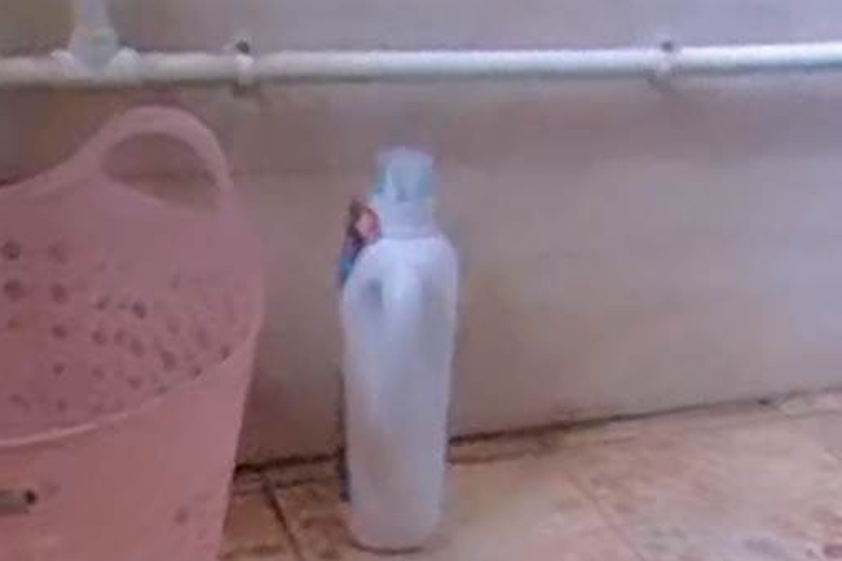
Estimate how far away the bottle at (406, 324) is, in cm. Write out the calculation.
Edges: (398, 147), (398, 551)
Real size: about 35.6 cm
Apparent size = 551 - 147 = 404 px
Focal length: about 1280 px
Depth = focal length * real size / apparent size = 1280 * 35.6 / 404 = 112.8 cm
